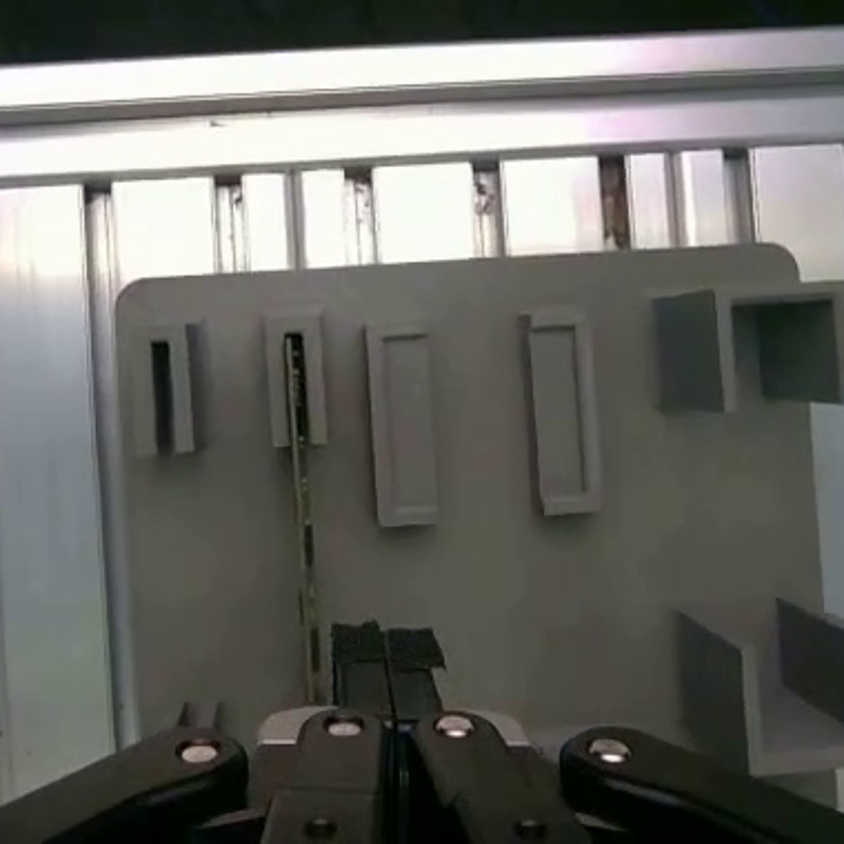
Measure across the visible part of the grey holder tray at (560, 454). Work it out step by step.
Actual span: about 20.7 cm
Edge pixels: (129, 543), (814, 507)
Apparent span = sqrt((814 - 129)^2 + (543 - 507)^2) = 686 px
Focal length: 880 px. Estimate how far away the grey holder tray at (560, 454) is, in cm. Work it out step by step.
Distance = focal length * actual span / apparent span = 880 * 20.7 / 686 = 26.6 cm
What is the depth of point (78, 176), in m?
0.269
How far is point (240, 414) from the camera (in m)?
0.259
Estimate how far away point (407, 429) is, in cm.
25.2
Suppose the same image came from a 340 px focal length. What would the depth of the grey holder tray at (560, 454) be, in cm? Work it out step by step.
Distance = focal length * actual span / apparent span = 340 * 20.7 / 686 = 10.3 cm
